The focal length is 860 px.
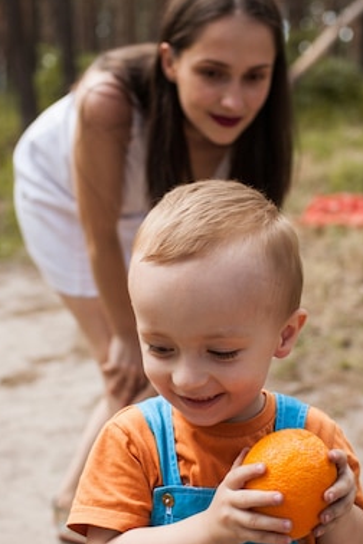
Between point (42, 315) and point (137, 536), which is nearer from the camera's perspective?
point (137, 536)

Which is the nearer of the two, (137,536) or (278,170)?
(137,536)

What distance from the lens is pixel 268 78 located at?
236 cm

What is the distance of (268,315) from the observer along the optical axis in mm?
1329

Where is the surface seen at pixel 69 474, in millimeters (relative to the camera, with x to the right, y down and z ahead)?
(-375, 679, 2858)

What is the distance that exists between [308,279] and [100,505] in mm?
4126

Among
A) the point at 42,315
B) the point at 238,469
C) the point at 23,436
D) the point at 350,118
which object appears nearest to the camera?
the point at 238,469

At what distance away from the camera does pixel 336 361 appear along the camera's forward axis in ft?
13.7

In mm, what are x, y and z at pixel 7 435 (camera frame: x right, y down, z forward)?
(-739, 696, 3634)

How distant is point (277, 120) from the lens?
252 cm

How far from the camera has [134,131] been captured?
8.17 ft

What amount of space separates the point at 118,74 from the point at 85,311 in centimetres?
77

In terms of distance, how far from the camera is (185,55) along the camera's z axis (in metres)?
2.32

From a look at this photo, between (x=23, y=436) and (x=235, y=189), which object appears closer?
(x=235, y=189)

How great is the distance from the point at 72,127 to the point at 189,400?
157 centimetres

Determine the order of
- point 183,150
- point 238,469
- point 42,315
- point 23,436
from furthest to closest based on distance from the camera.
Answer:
point 42,315, point 23,436, point 183,150, point 238,469

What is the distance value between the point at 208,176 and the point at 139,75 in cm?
35

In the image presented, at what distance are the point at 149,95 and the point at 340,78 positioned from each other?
9.89 m

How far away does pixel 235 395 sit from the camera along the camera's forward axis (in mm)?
1331

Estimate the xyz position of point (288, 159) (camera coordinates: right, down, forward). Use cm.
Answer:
(32, -34, 258)

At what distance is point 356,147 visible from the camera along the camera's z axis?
9287 mm

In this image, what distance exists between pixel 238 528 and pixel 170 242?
1.40ft

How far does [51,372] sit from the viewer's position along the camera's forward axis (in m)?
4.39
